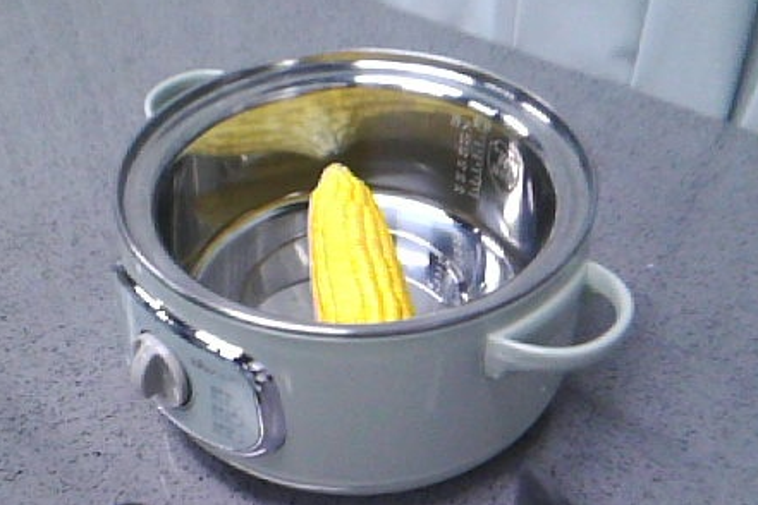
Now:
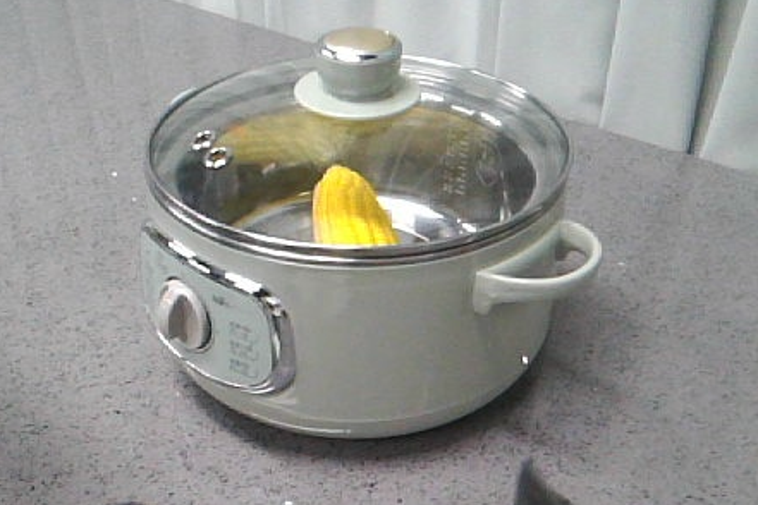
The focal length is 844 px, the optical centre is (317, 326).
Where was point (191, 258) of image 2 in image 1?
[166, 314]
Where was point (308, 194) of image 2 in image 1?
[302, 199]
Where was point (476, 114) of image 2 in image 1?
[498, 115]
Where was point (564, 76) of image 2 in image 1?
[592, 30]
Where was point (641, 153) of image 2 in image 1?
[676, 121]
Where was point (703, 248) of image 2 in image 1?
[741, 243]
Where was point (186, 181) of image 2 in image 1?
[162, 197]
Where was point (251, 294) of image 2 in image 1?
[232, 361]
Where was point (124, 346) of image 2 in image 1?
[105, 369]
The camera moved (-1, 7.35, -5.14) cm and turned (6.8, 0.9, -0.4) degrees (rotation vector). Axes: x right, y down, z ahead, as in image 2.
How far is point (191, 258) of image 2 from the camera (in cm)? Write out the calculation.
Match in image 1: (166, 314)
Lens distortion: small
With the camera's turn undone = (166, 314) rotated by (-6.8, -0.9, 0.4) degrees = (151, 413)
Parallax in y = 413 − 258 = 155 px
Pixels from centre = 413 − 326 = 87 px
Depth = (focal length × move down − pixels from centre × move ahead) / parallax = (844 × 7.35 − 87 × (-5.14)) / 155 = (6203.4 − (-447.18)) / 155 = 6650.58 / 155 = 42.9 cm
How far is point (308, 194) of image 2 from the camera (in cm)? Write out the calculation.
Match in image 1: (302, 199)
Lens distortion: small
With the camera's turn undone = (302, 199) rotated by (-6.8, -0.9, 0.4) degrees = (289, 300)
Parallax in y = 300 − 194 = 106 px
Pixels from centre = 300 − 326 = -26 px
Depth = (focal length × move down − pixels from centre × move ahead) / parallax = (844 × 7.35 − (-26) × (-5.14)) / 106 = (6203.4 − 133.64) / 106 = 6069.76 / 106 = 57.3 cm
